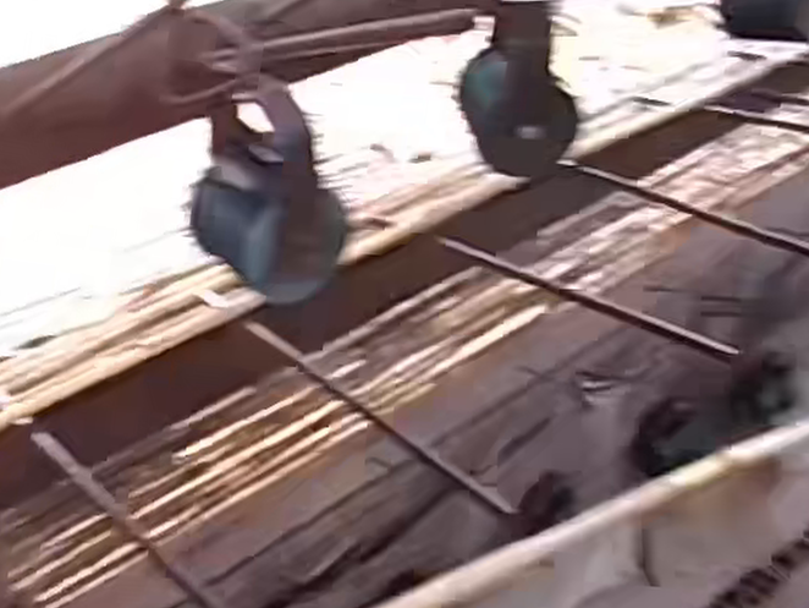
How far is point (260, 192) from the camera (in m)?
0.32
